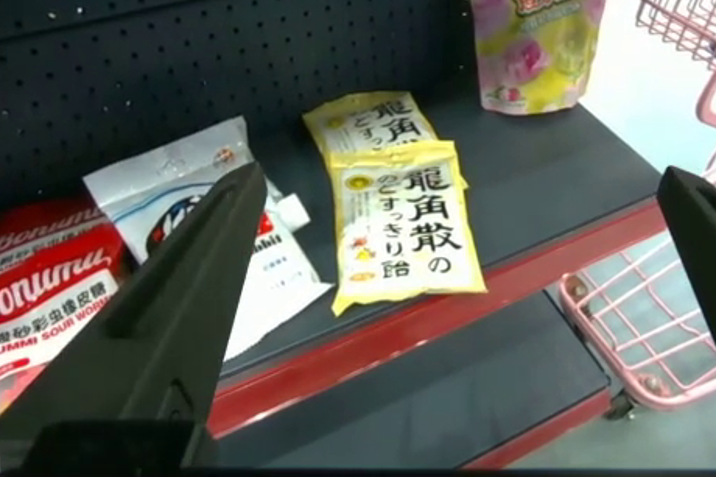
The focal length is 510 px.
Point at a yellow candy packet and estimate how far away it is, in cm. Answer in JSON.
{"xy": [402, 226], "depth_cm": 47.3}
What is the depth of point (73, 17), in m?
0.444
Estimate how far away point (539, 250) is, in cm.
49.2
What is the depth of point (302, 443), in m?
0.736
